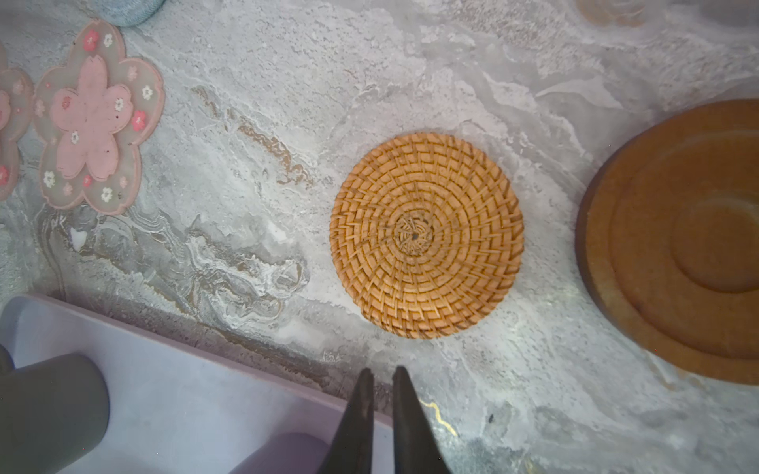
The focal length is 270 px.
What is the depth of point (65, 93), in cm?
23.6
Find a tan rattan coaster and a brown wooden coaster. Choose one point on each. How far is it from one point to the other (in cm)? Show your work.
Tan rattan coaster: pixel (425, 228), depth: about 15.0 cm
Brown wooden coaster: pixel (668, 219), depth: about 12.0 cm
Offset across the image: about 10.5 cm
Depth offset = 15.0 - 12.0 = 3.0 cm
Distance = sqrt(offset across the image^2 + depth offset^2) = sqrt(10.5^2 + 3.0^2) = 10.9 cm
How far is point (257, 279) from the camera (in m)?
0.18
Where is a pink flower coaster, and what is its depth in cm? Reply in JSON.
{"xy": [99, 97], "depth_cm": 22.3}
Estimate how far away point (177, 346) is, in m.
0.18
